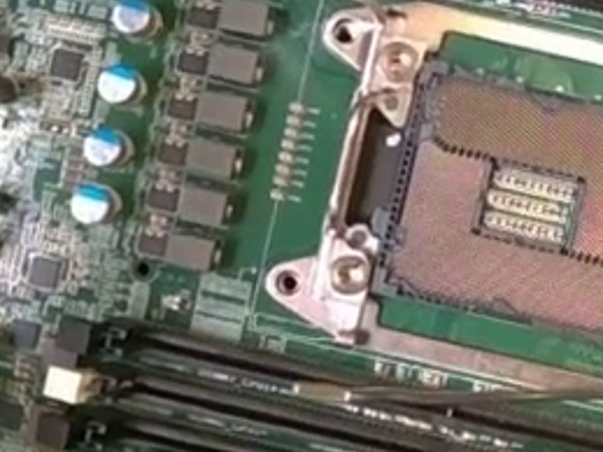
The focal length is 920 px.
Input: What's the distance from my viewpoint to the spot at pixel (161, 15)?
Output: Looks like 20.6 cm.
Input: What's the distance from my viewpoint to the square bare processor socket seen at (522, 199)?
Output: Looks like 19.9 cm.
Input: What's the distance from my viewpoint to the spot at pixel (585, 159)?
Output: Looks like 19.7 cm.
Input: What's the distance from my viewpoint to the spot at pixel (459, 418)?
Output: Looks like 19.6 cm.
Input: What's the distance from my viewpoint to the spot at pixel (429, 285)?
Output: Looks like 19.9 cm.
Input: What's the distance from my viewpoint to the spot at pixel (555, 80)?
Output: Looks like 19.9 cm.
